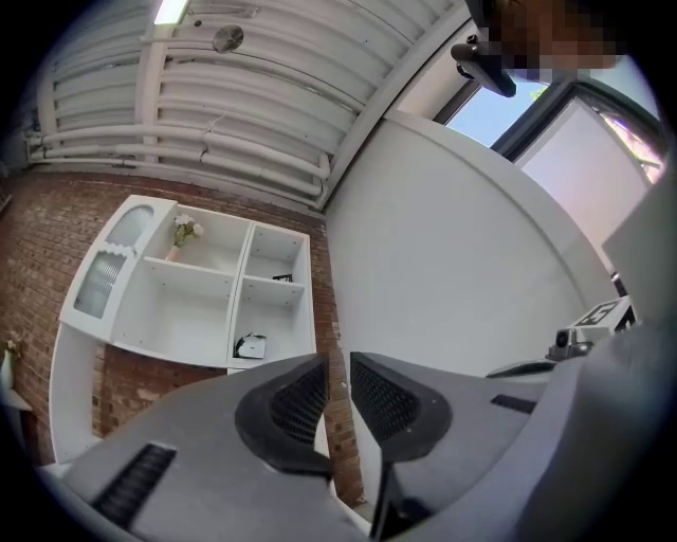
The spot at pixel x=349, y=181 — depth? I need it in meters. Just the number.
1.356

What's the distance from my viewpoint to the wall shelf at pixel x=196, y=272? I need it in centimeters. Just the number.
50.5

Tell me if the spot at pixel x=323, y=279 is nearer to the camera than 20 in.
Nope.

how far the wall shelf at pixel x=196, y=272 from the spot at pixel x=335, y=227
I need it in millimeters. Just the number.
1120

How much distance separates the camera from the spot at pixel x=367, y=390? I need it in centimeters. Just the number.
8.5

